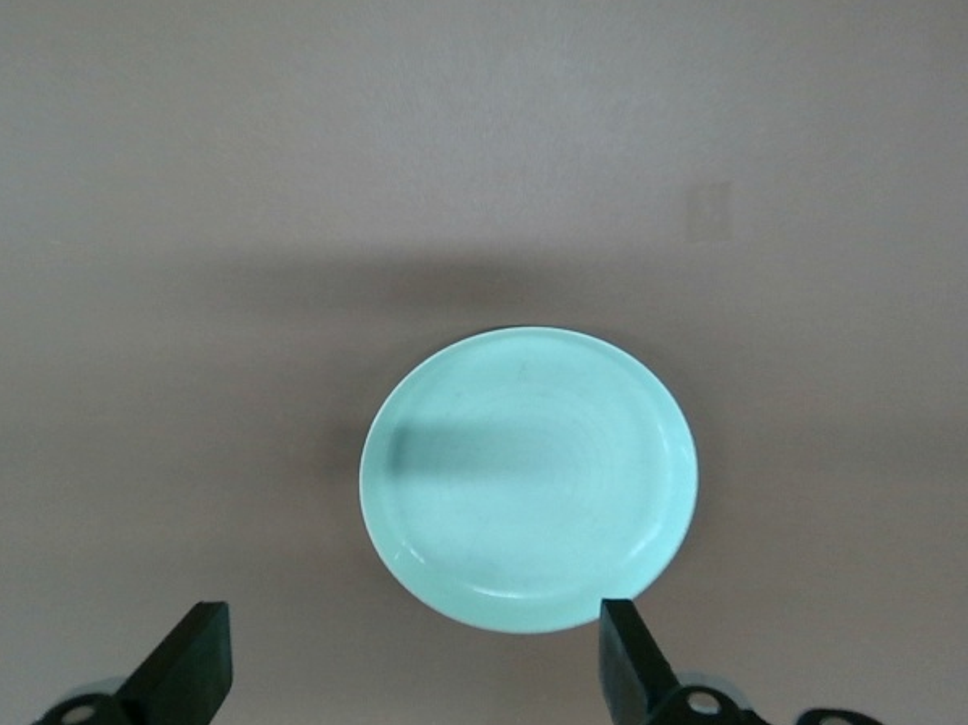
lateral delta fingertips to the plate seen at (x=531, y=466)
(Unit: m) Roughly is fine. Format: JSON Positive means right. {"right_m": 0.05}
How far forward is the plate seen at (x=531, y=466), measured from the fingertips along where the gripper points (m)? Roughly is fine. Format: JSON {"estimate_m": 0.19}
